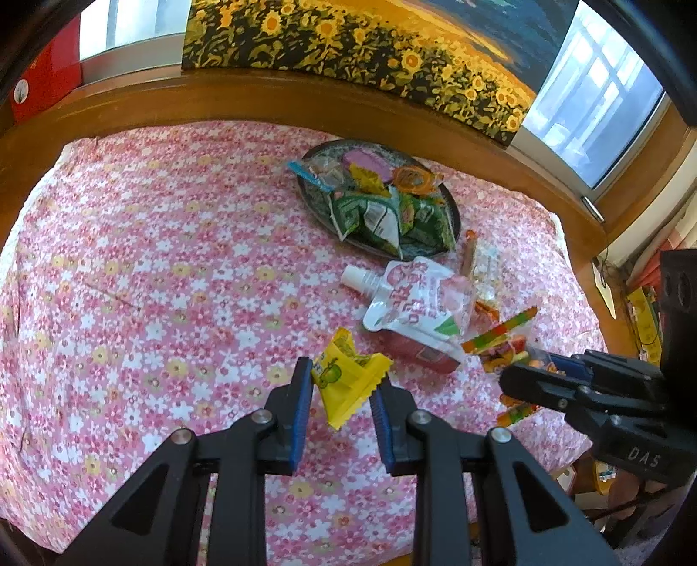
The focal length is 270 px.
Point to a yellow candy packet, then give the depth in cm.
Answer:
(346, 381), 9.8 cm

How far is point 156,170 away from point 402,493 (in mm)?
334

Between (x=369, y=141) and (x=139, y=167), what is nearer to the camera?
(x=139, y=167)

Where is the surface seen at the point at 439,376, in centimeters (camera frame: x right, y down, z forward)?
(7.4, 5.8, 17.8)

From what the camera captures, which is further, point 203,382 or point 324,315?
point 324,315

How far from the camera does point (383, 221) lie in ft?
0.647

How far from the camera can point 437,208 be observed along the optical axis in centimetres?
22.1

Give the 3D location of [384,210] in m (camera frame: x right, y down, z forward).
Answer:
(0.036, -0.067, 0.196)

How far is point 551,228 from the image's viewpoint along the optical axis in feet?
1.221

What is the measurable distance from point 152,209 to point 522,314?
0.918ft

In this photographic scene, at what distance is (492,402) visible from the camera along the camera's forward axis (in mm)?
178

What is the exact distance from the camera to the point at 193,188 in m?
0.202

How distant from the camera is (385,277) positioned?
0.621ft

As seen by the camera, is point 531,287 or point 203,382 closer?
point 203,382

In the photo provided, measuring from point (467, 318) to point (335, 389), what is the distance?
0.370 ft

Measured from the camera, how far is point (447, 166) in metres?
0.319

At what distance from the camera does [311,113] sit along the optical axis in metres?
0.247

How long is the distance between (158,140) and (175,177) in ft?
0.229
